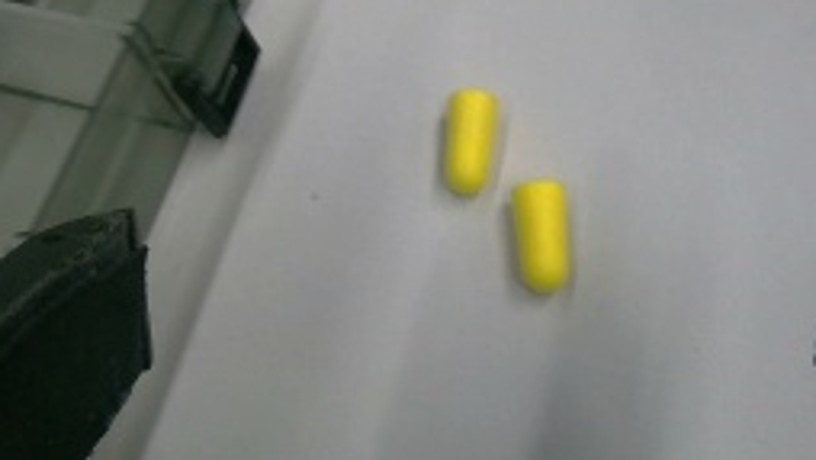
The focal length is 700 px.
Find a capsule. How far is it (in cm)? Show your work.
Position in the image: (538, 197)
Edges: (537, 181), (545, 293)
Apparent size = sqrt((545 - 537)^2 + (293 - 181)^2) = 112 px
Physical size ≈ 2.5 cm
Depth = focal length * physical size / apparent size = 700 * 2.5 / 112 = 15.6 cm
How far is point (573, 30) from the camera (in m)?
0.191
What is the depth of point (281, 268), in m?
0.168
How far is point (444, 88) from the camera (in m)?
0.186
